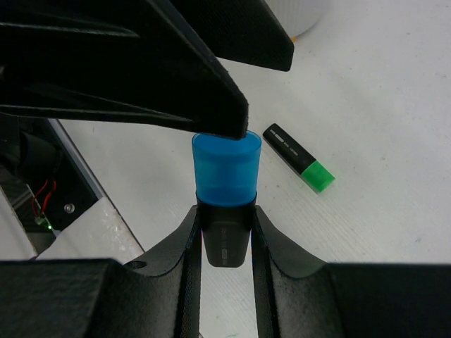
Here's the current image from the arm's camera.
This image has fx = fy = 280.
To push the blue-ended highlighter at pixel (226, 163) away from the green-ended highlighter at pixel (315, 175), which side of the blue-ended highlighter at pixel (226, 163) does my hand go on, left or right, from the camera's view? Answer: right
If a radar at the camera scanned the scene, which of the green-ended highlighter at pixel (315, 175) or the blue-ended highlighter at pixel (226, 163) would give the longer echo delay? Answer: the green-ended highlighter
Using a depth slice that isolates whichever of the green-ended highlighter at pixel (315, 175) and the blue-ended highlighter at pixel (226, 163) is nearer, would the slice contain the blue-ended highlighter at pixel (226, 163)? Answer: yes
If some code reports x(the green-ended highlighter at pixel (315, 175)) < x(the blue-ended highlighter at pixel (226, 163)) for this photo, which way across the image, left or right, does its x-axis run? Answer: left
